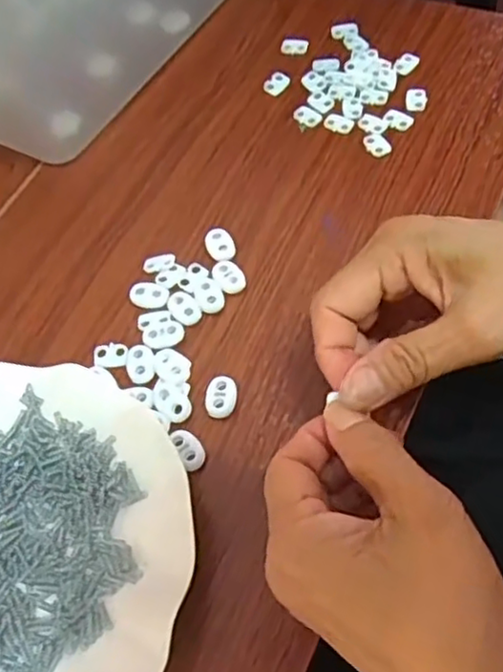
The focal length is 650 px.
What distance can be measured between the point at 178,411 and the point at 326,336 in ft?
0.324

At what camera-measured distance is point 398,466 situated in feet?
0.750

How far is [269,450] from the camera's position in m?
0.320

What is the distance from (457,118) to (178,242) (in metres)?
0.196

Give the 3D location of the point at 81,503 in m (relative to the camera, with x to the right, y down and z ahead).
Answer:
(-0.080, 0.079, 0.308)

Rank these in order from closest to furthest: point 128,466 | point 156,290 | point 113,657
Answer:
point 113,657
point 128,466
point 156,290

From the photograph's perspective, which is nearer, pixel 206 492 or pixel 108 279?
pixel 206 492

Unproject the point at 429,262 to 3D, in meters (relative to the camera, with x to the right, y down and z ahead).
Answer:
(0.070, -0.029, 0.258)

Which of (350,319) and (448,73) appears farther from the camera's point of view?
(448,73)

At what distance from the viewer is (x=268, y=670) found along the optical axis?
0.266m

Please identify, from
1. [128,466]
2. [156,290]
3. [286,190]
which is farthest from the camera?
[286,190]

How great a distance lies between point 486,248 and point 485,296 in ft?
0.066

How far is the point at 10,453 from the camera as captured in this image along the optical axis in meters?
0.322

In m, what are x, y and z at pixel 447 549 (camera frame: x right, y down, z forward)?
(0.065, 0.071, 0.210)

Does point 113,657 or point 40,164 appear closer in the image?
point 113,657

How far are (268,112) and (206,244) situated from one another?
11.7 cm

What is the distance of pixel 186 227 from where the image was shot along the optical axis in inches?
15.90

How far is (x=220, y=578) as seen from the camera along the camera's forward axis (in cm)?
28.8

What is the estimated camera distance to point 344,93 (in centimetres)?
44.9

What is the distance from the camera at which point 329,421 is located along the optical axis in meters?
0.260

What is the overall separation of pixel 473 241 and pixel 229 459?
0.153 meters

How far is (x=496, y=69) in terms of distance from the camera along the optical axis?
17.54 inches

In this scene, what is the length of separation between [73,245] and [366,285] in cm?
21.8
